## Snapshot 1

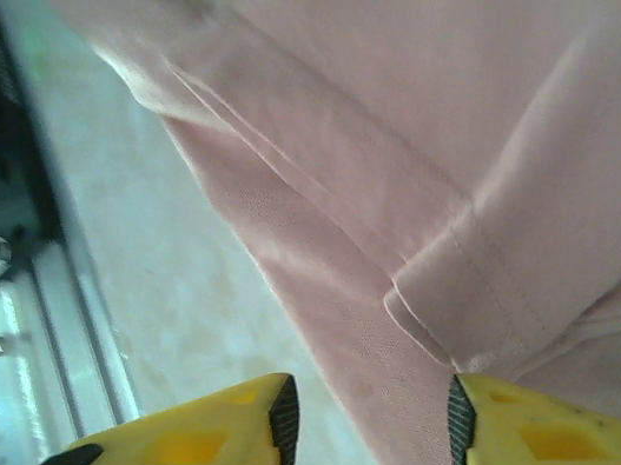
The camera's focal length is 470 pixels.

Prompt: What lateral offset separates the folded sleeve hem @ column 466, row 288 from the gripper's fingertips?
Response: 2.3 cm right

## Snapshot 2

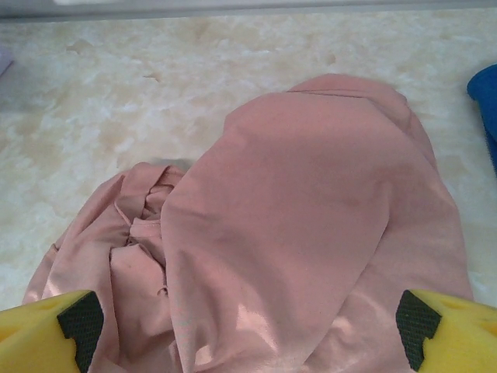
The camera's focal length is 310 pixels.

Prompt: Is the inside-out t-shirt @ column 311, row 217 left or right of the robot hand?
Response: Right

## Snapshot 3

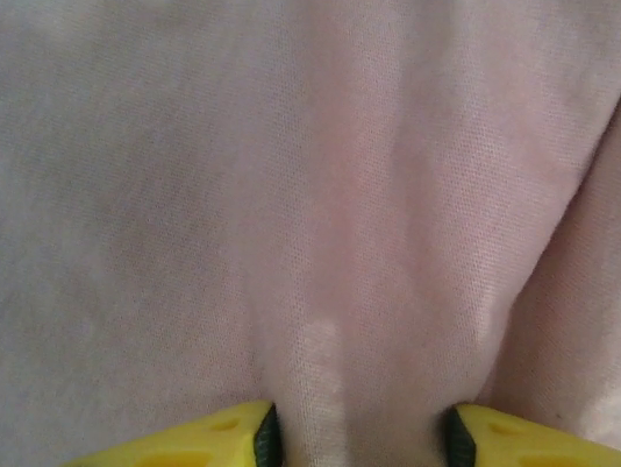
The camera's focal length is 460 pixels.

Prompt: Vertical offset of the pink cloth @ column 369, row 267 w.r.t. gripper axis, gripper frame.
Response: 3.1 cm up

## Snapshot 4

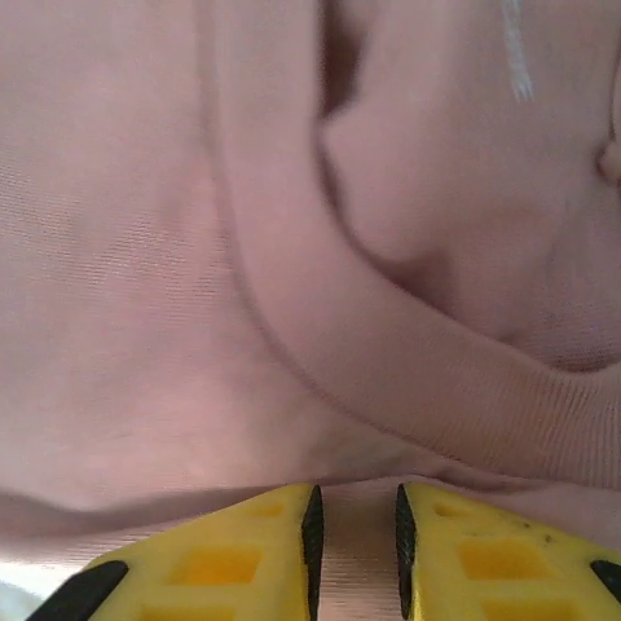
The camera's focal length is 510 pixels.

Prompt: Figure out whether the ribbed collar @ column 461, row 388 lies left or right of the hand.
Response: Right

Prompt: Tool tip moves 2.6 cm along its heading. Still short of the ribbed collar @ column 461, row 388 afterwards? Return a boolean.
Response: False

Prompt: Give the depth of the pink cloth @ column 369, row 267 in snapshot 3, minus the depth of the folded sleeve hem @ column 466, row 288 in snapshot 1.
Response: -2.5 cm

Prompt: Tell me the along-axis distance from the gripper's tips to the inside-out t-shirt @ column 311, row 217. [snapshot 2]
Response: 13.9 cm

